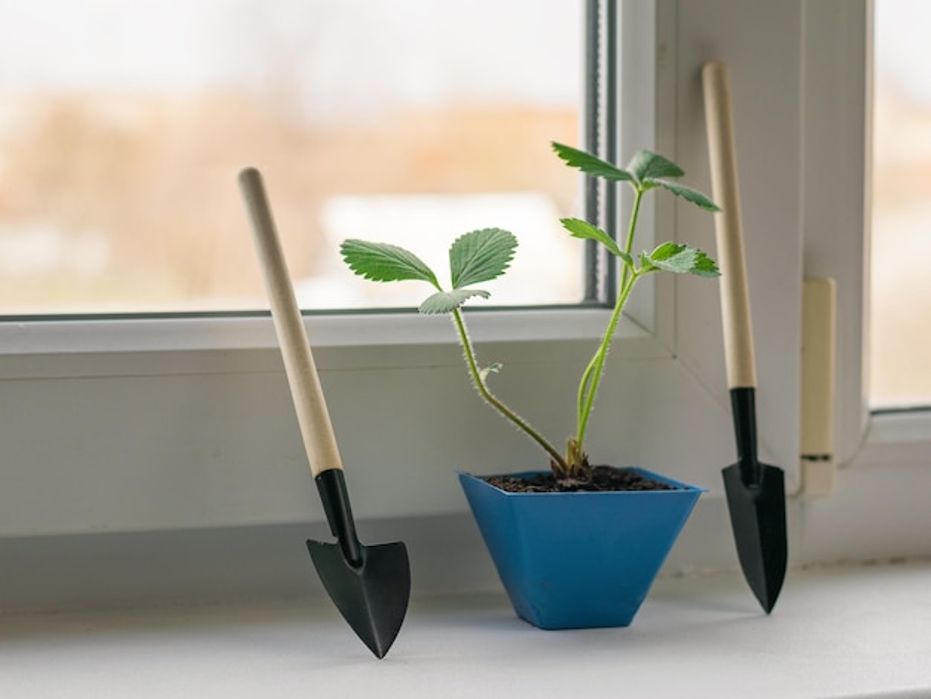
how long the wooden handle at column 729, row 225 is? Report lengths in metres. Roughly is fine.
approximately 0.14m
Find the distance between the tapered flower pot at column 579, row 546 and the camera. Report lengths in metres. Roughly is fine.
approximately 0.72m
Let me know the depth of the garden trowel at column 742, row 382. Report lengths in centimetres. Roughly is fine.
approximately 78cm
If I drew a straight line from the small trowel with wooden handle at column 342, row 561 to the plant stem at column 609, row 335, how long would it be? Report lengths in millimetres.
approximately 137mm
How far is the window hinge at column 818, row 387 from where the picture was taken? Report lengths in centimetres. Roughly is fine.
approximately 85cm
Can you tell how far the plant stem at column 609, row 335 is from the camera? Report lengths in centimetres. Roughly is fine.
approximately 74cm
